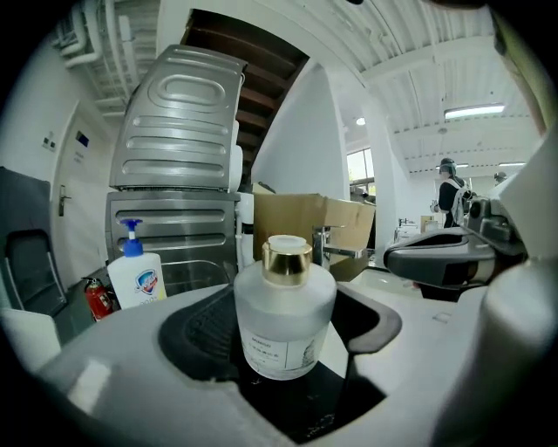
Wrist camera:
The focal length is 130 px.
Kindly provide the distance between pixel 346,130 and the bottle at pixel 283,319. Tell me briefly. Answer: About 286 inches.
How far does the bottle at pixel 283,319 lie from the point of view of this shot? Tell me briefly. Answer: The camera is 2 inches from the bottle at pixel 283,319.
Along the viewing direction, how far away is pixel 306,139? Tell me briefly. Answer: Depth: 46 inches.
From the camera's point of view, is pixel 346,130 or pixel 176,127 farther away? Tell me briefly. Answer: I'd go with pixel 346,130.
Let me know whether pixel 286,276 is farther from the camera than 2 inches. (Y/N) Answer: Y
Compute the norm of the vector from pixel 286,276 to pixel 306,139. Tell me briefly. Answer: Somewhere around 56 inches.
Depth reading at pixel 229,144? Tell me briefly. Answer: Roughly 19 inches from the viewpoint.
